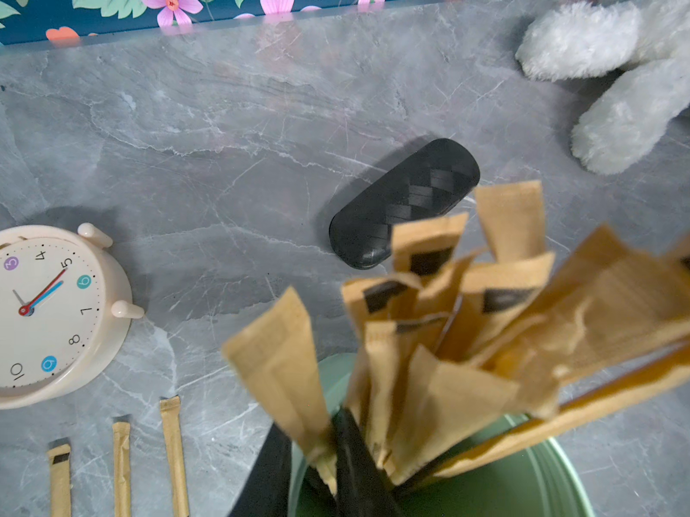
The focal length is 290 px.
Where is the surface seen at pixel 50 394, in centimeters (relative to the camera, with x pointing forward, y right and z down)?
(18.1, -20.4, 8.8)

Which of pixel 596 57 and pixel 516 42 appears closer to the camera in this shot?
pixel 596 57

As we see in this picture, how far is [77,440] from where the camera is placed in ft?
0.660

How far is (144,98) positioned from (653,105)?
50.5cm

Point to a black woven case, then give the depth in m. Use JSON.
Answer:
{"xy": [405, 201], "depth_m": 0.261}

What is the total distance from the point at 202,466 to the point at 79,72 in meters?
0.385

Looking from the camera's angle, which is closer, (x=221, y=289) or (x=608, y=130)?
(x=221, y=289)

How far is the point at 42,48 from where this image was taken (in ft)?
0.928

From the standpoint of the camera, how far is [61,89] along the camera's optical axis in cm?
27.4

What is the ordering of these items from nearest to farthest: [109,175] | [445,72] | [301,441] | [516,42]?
[301,441]
[109,175]
[445,72]
[516,42]

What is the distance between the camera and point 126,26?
0.318 meters

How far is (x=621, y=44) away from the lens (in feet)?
1.101

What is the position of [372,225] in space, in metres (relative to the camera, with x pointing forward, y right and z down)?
(0.252, 0.022, -0.026)

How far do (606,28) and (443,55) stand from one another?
0.157m

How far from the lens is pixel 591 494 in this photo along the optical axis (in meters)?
0.259

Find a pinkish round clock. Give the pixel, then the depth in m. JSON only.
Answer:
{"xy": [24, 313], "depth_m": 0.190}

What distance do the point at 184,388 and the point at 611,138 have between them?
462mm

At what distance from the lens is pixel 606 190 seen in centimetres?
35.2

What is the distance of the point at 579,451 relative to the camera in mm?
267
